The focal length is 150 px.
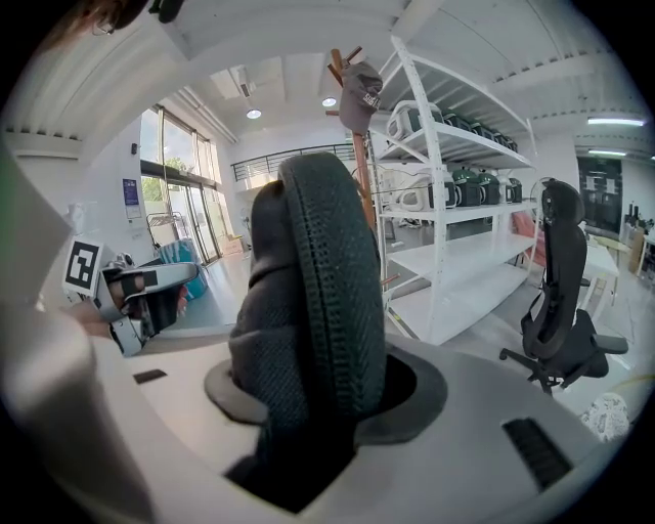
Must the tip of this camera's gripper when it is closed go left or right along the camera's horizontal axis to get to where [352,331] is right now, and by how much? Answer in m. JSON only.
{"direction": "right", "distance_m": 0.019}

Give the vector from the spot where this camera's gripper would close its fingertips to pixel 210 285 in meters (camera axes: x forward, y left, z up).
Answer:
(2.402, 2.214, -0.470)

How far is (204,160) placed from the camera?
171.08 inches

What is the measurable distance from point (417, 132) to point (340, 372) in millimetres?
964

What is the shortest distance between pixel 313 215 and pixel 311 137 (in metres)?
7.59

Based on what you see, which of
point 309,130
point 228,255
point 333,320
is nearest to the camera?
point 333,320

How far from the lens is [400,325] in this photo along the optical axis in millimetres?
1178

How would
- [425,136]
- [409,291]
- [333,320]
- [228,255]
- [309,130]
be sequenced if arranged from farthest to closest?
[309,130], [228,255], [409,291], [425,136], [333,320]

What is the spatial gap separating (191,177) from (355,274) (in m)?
5.84

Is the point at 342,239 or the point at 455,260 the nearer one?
the point at 342,239

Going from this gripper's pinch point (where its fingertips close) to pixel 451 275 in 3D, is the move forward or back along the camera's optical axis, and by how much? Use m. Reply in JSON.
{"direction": "forward", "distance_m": 0.687}

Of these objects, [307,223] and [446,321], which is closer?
[307,223]

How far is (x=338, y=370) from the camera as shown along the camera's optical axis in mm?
68

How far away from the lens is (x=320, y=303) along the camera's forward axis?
0.07 meters

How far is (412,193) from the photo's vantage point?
0.80 m

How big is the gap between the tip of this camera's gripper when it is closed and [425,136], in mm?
953

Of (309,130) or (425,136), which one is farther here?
(309,130)

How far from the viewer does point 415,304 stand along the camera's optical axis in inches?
52.39

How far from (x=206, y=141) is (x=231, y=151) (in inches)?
49.12

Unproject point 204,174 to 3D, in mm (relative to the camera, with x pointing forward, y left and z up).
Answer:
(4381, 4520, 3058)

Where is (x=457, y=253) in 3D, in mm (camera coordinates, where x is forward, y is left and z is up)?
(1061, -1088, 36)

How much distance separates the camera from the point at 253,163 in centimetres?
575.8

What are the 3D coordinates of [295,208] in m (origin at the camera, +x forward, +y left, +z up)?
(0.073, 0.016, 0.024)

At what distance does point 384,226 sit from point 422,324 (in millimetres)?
860

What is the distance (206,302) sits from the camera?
1.87m

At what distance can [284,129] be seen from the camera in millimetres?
5325

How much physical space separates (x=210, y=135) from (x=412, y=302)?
801.2cm
